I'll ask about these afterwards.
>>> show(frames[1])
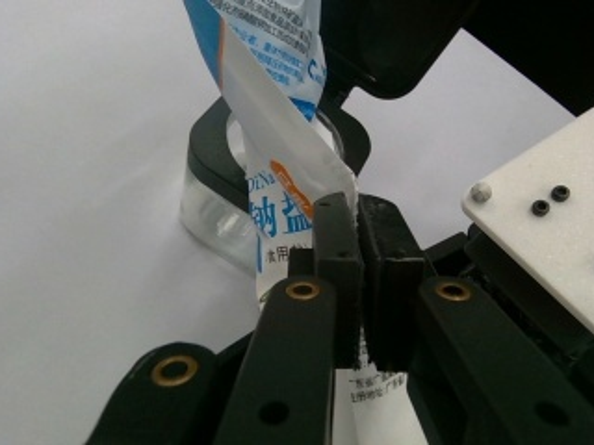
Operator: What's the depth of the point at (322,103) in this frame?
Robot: Depth: 20.5 centimeters.
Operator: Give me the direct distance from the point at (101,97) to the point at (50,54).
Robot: The distance is about 4.3 centimeters.
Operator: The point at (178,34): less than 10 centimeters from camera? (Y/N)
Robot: N
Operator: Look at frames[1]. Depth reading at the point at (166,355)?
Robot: That's 6.1 centimeters.
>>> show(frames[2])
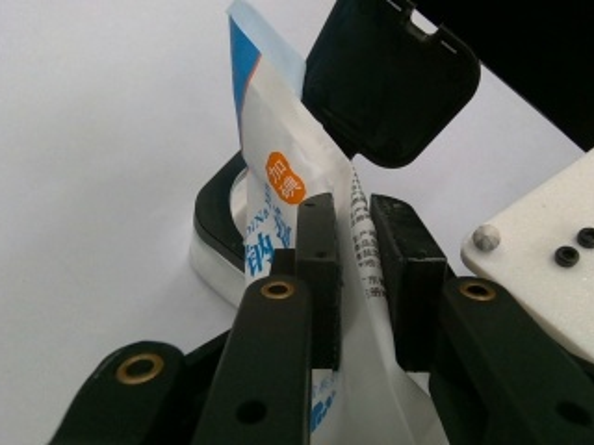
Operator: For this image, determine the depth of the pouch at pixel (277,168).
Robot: 15.1 centimeters, roughly.
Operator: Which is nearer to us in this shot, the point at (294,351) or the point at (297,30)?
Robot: Closer: the point at (294,351)
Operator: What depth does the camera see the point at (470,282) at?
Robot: Depth: 7.7 centimeters.
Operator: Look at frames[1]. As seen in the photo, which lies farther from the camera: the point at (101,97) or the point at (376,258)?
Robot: The point at (101,97) is the farther one.
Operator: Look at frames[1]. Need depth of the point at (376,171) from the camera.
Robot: 30.4 centimeters.
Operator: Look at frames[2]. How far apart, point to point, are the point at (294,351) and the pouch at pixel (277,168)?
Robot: They're about 10.0 centimeters apart.
